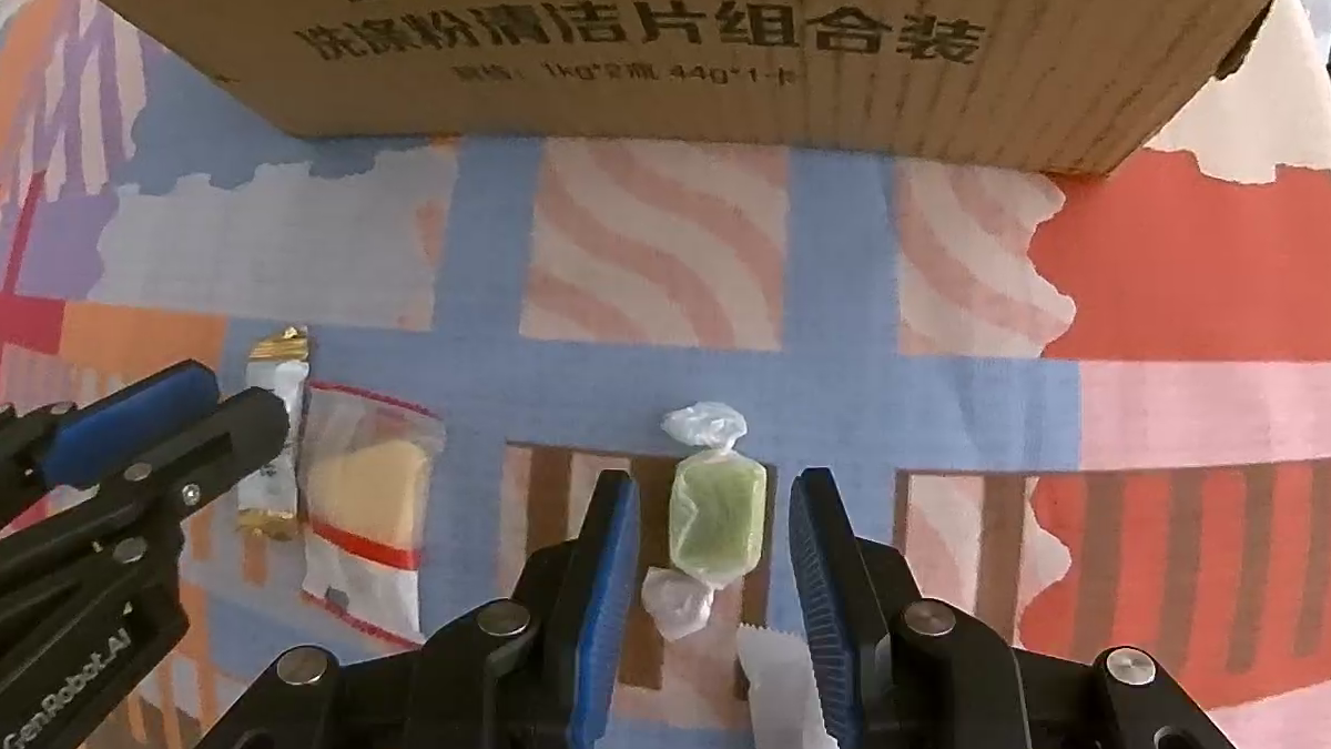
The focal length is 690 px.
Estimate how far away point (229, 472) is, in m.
0.121
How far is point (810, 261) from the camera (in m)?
0.151
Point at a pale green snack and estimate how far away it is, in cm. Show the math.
Position in the image: (712, 535)
Edges: (670, 515), (763, 521)
Span in the image = sqrt((763 - 670)^2 + (521 - 515)^2) = 93 px
Physical span ≈ 1.9 cm
Distance from the camera = focal length * physical span / span in the image = 690 * 1.9 / 93 = 14.1 cm
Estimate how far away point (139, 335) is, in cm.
17.9
